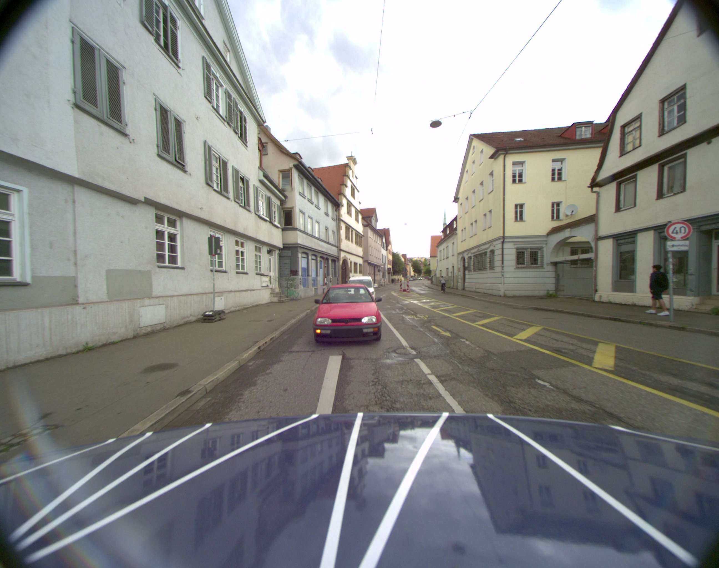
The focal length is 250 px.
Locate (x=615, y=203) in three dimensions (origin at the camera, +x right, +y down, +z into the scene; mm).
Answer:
(13236, -4332, 13140)

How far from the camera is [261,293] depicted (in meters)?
14.2

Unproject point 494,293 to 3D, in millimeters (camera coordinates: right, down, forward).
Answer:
(10704, 502, 20288)

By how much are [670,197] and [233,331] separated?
1782cm

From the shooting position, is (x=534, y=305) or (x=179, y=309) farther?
(x=534, y=305)

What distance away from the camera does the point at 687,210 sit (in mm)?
9959

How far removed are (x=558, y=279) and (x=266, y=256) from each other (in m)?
20.3

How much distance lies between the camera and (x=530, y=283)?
62.0 ft

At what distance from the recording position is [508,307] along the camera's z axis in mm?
13771

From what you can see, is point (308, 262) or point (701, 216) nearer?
point (701, 216)

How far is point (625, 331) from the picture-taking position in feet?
24.6

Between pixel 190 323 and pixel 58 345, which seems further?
pixel 190 323

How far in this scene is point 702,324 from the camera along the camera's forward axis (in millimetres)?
7869

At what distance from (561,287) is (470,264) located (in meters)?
9.08

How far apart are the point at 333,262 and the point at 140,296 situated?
20.1 m

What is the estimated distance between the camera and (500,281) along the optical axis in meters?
19.4

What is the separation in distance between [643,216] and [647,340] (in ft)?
30.2

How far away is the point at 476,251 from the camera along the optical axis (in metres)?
24.3

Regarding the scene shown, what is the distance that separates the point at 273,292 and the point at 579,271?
71.6ft

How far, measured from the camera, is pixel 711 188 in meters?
9.23

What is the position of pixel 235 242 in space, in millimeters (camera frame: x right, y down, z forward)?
(-5881, -2058, 11838)

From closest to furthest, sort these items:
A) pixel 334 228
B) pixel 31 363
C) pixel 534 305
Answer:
1. pixel 31 363
2. pixel 534 305
3. pixel 334 228

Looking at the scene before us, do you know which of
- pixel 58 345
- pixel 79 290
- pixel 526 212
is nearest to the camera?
pixel 58 345
